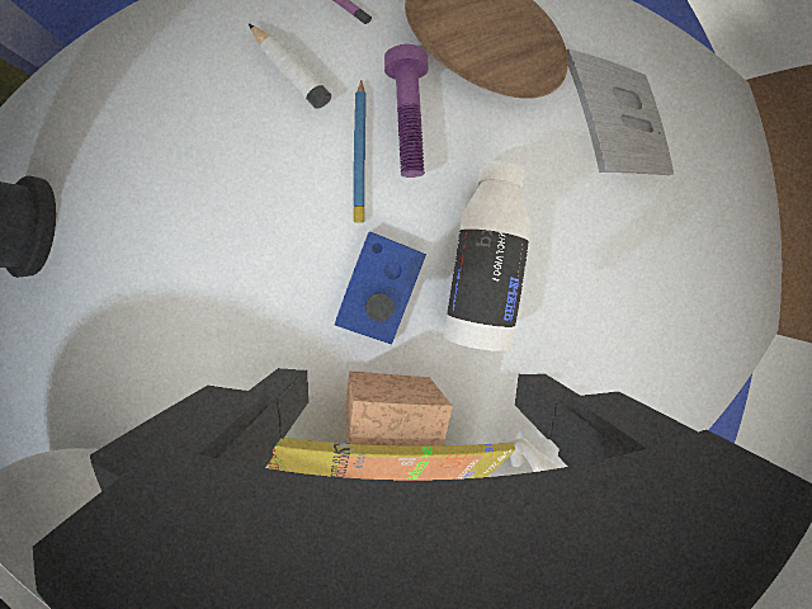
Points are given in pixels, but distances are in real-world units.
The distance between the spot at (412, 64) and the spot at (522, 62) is 11.2 cm.
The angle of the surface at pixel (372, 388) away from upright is 0 degrees.
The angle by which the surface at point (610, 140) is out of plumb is 90 degrees.
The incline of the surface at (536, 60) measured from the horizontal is 0 degrees.
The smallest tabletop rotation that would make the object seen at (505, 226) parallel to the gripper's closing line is 84 degrees.
